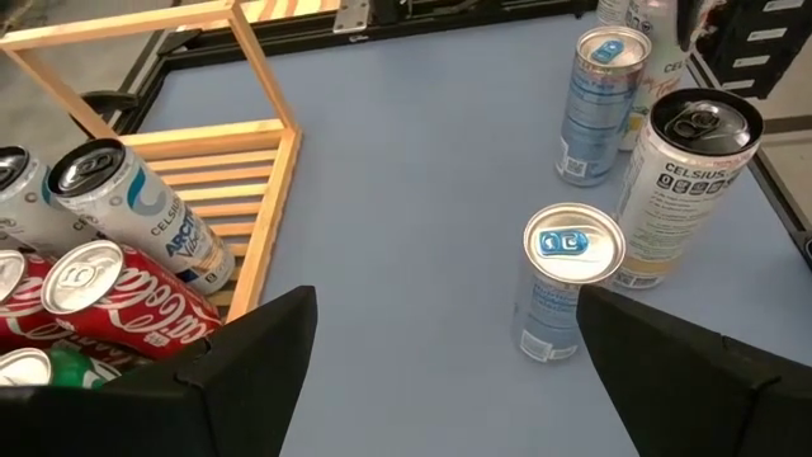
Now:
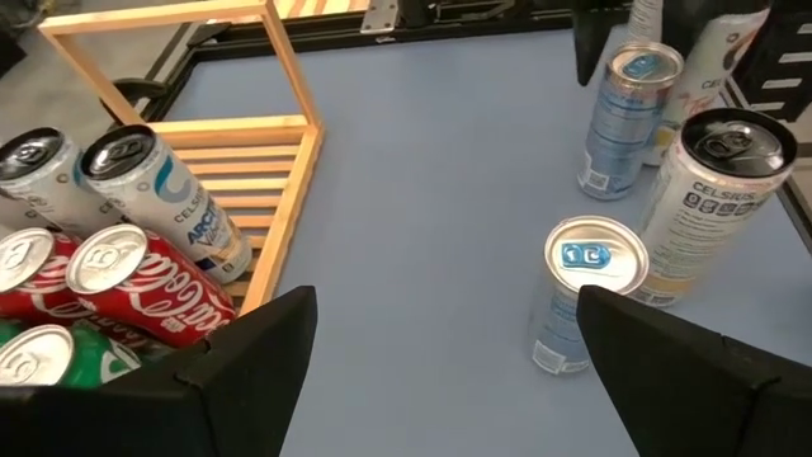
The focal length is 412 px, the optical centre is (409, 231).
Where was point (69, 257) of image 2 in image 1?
[42, 277]
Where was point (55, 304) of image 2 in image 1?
[31, 326]
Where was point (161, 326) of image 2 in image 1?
[144, 342]
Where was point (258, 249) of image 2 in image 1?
[240, 257]
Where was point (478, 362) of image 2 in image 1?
[468, 355]
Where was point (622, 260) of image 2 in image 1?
[599, 245]
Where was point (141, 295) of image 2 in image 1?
[120, 311]
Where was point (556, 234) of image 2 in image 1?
[533, 223]
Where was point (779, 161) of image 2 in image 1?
[746, 138]
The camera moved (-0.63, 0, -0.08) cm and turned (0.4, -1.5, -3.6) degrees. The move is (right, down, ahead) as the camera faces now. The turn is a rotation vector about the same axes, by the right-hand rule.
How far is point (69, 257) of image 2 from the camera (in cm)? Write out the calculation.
In image 1: (42, 277)
Lens distortion: small
Corrected for the turn = (42, 277) rotated by (-0.4, 1.5, 3.6) degrees = (59, 257)
Shift in x = 59 − 69 = -10 px
Pixels from centre = 59 − 409 = -350 px
Depth = (focal length × move right − pixels from centre × move ahead) / shift = (412 × (-0.63) − (-350) × (-0.08)) / (-10) = (-259.56 − 28) / (-10) = -287.56 / (-10) = 28.8 cm
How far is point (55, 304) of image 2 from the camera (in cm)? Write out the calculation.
In image 1: (31, 326)
Lens distortion: small
Corrected for the turn = (31, 326) rotated by (-0.4, 1.5, 3.6) degrees = (45, 304)
Shift in x = 45 − 55 = -10 px
Pixels from centre = 45 − 409 = -364 px
Depth = (focal length × move right − pixels from centre × move ahead) / shift = (412 × (-0.63) − (-364) × (-0.08)) / (-10) = (-259.56 − 29.12) / (-10) = -288.68 / (-10) = 28.9 cm
